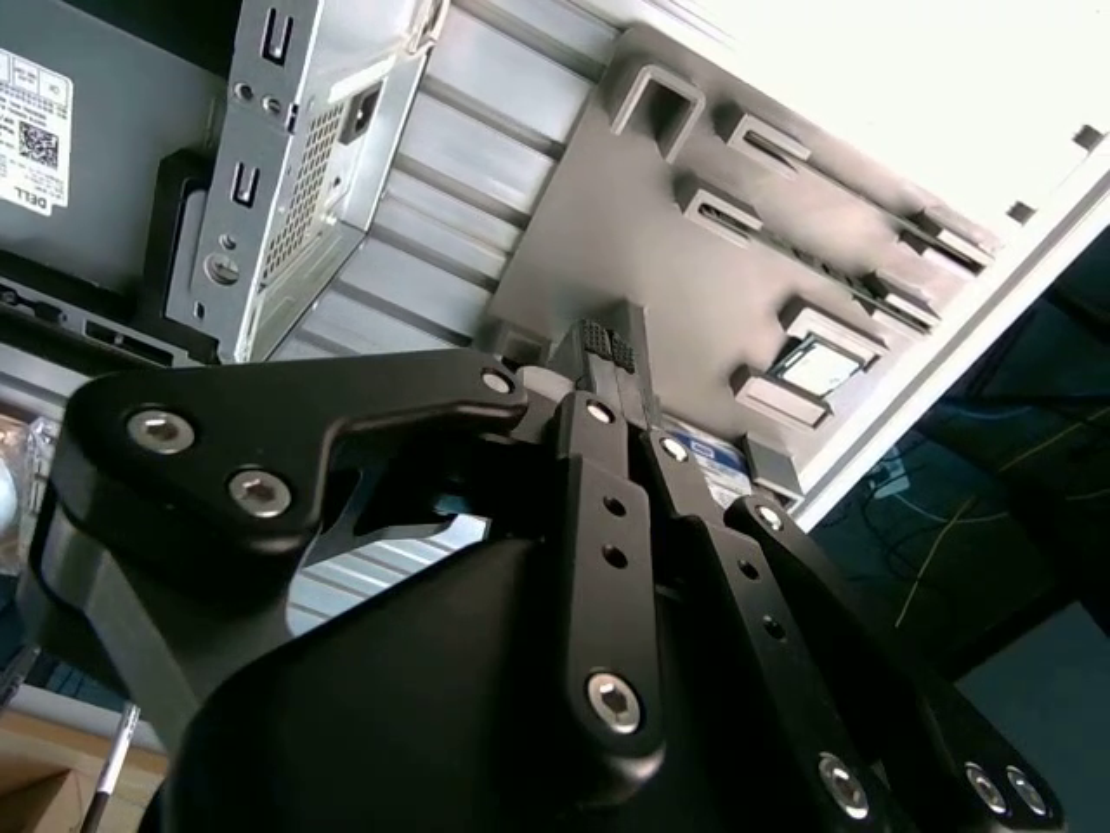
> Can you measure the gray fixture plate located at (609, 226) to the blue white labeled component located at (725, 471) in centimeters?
A string stretched from the gray fixture plate located at (609, 226) to the blue white labeled component located at (725, 471) would measure 14.8 centimeters.
